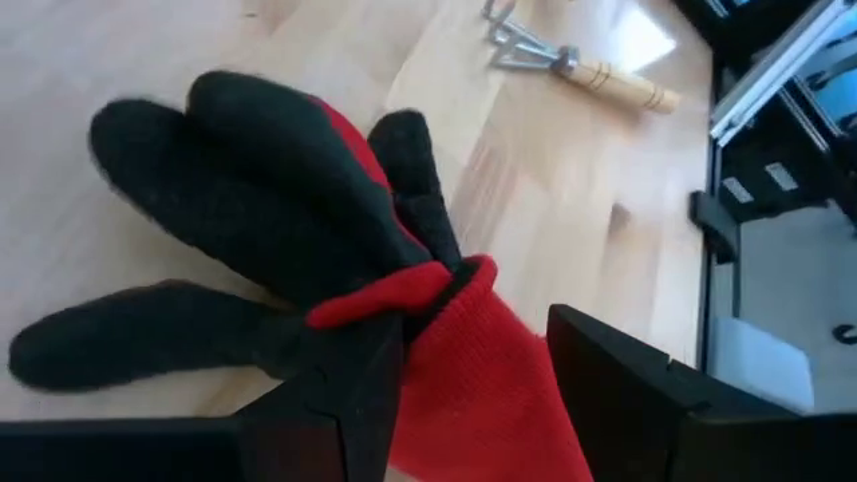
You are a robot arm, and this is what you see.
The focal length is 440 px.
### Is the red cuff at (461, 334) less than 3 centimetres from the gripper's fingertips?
yes

